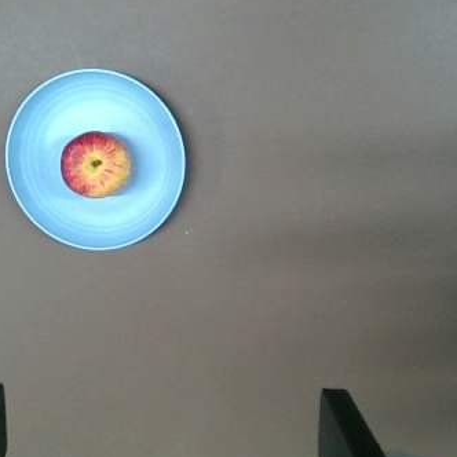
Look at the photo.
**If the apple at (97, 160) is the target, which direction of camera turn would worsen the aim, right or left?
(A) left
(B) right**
(B) right

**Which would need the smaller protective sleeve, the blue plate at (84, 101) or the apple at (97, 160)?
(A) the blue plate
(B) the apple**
(B) the apple

